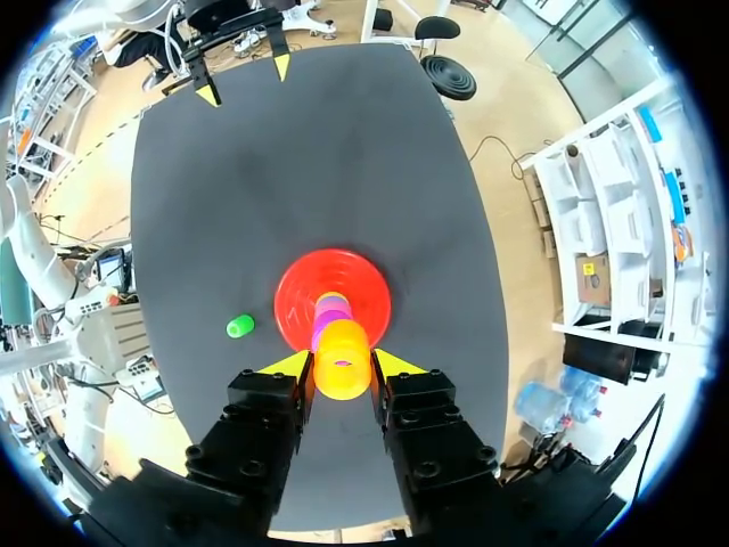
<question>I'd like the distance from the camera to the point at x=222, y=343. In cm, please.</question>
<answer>34.4 cm</answer>
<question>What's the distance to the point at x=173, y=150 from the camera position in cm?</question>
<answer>34.8 cm</answer>
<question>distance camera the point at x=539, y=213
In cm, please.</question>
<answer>114.4 cm</answer>
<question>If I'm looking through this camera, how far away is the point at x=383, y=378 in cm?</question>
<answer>9.1 cm</answer>
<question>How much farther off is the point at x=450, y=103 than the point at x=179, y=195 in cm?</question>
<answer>83.3 cm</answer>
